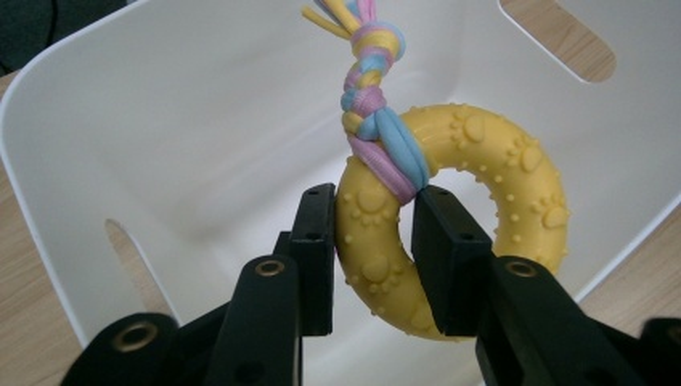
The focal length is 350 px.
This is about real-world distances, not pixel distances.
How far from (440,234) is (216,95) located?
0.545ft

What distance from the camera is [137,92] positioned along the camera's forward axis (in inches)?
6.52

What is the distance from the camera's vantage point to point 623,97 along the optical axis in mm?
190

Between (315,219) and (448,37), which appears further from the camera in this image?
(448,37)

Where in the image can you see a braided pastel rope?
(370, 79)

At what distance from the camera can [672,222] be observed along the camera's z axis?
0.268 metres

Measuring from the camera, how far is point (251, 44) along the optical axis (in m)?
0.189

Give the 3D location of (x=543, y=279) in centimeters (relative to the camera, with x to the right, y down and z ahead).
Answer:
(3.9, 1.6, 6.6)

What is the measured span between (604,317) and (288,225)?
234 mm

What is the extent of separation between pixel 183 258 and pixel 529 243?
0.655ft

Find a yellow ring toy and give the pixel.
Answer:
(370,237)

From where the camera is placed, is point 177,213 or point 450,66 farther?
point 450,66

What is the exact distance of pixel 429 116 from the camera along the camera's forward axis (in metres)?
0.096

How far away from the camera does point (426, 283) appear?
89 millimetres

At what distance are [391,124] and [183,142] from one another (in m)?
0.160

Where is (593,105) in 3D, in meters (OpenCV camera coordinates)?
(0.150, -0.052, 0.206)

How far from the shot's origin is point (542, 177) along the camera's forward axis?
0.093 metres

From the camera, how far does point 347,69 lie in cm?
26.1

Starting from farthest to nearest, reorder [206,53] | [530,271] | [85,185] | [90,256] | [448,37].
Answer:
[448,37] > [206,53] > [85,185] > [90,256] > [530,271]
